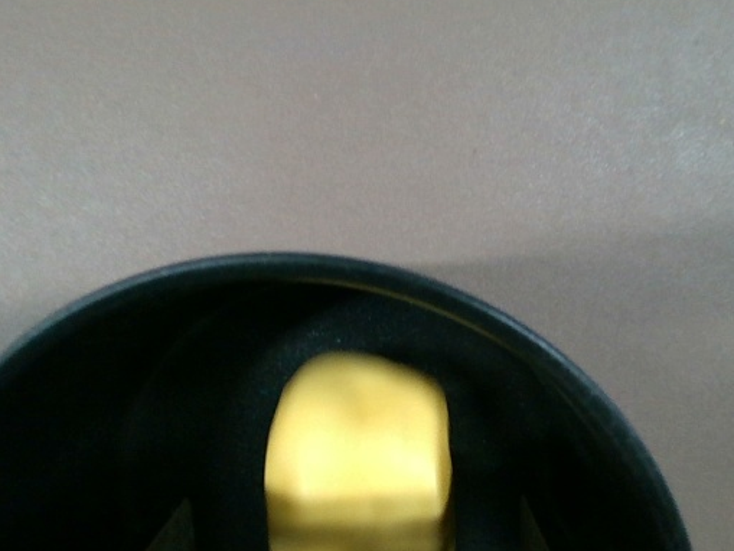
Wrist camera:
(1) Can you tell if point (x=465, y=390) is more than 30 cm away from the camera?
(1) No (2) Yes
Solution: (1) No
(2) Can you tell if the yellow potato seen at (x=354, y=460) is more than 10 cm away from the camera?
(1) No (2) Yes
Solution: (2) Yes
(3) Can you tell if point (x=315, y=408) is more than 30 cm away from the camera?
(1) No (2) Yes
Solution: (1) No
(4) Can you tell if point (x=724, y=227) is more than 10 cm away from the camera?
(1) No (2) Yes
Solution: (2) Yes
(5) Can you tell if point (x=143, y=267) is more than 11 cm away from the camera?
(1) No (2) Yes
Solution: (2) Yes
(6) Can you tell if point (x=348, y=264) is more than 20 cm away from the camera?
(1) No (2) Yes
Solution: (1) No
